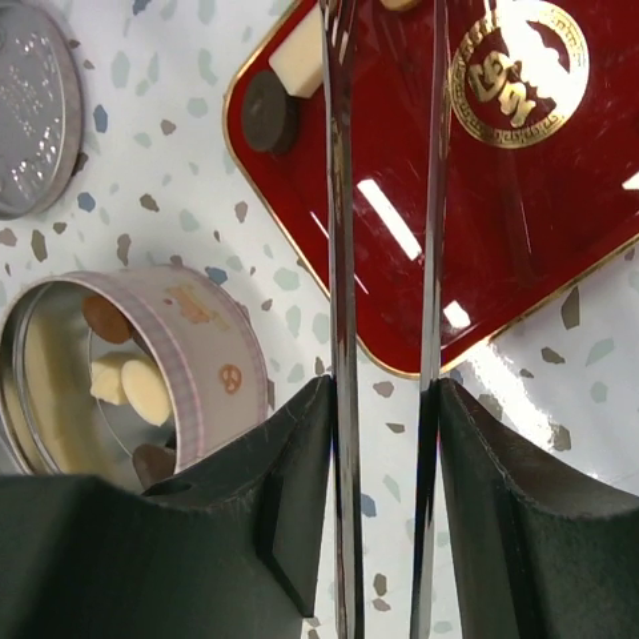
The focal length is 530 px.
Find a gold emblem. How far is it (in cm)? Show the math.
Pixel: (519, 69)
Edge pixels: (450, 74), (587, 74)
Apparent span = 587 − 450 = 137 px
Actual span ≈ 5.5 cm
Distance = focal length × actual span ÷ apparent span = 530 × 5.5 ÷ 137 = 21.3 cm
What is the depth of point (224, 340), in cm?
26.8
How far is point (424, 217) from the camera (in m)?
0.236
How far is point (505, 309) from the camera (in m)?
0.224
